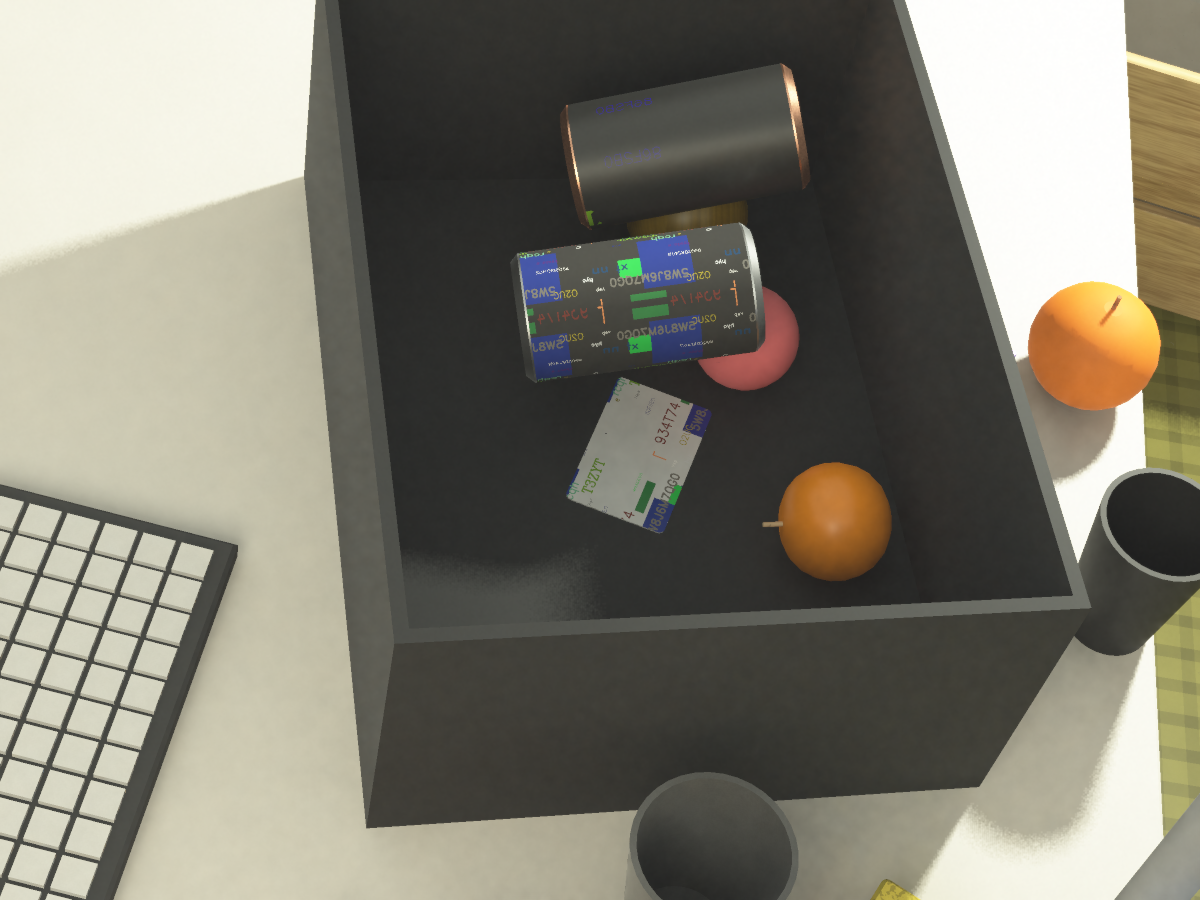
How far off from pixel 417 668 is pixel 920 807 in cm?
29.7

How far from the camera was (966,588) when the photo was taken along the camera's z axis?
1105 millimetres

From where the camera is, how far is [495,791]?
1.041 meters

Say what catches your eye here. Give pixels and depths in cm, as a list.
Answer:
- can [638, 302]: 112.5 cm

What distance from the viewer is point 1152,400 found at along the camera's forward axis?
2195mm

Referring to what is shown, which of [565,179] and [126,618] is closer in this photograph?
[126,618]

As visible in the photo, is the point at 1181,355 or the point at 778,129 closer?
the point at 778,129

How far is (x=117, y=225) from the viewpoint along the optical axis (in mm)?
1235

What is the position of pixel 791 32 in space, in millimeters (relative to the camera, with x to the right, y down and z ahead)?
(103, -225, 1227)

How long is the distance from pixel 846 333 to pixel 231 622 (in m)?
0.383

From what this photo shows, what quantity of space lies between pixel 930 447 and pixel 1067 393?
0.124 m

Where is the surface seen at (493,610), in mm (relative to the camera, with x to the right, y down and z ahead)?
(-53, 79, 1128)

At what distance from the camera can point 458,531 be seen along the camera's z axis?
1.151 metres

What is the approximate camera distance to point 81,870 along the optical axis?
1003 millimetres

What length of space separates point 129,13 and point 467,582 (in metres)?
0.427

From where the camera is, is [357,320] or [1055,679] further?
[1055,679]

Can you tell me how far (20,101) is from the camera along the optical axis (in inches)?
50.21

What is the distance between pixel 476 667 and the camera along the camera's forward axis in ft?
3.092
